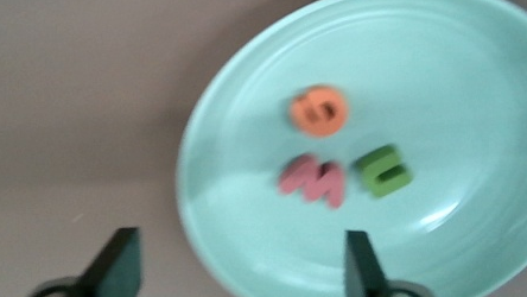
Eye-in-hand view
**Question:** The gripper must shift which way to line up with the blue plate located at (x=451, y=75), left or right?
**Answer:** Right.

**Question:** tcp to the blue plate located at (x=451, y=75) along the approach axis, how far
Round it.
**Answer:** About 6 cm.

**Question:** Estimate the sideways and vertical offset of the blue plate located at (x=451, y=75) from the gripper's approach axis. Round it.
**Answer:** Right by 10 cm, then up by 6 cm.

